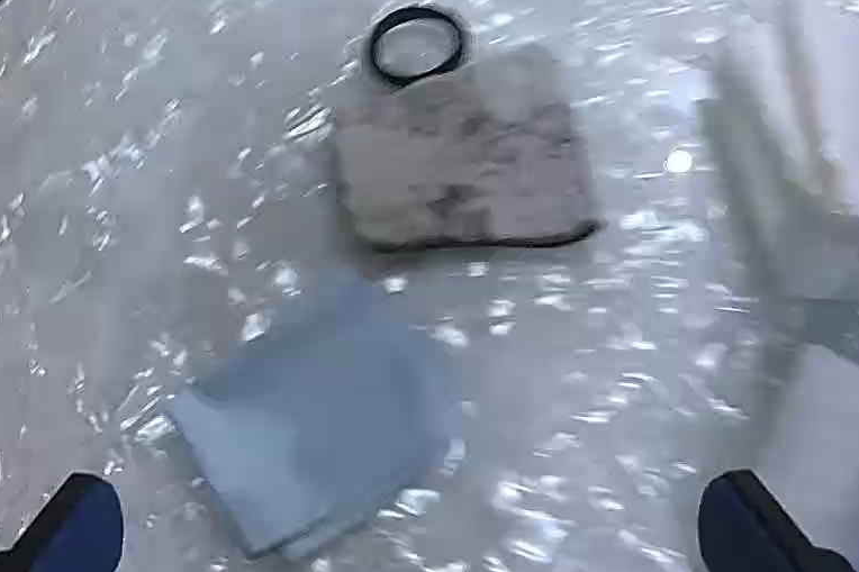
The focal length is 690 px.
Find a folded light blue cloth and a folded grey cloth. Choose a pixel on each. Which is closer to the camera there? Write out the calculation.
Folded light blue cloth: pixel (312, 411), depth ≈ 22.5 cm
Folded grey cloth: pixel (462, 156), depth ≈ 25.1 cm
Comparison: 22.5 < 25.1
Answer: folded light blue cloth
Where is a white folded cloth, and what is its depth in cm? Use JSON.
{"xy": [822, 156], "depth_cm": 20.0}
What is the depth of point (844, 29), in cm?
22.6
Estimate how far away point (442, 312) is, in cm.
23.6
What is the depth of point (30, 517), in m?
0.22
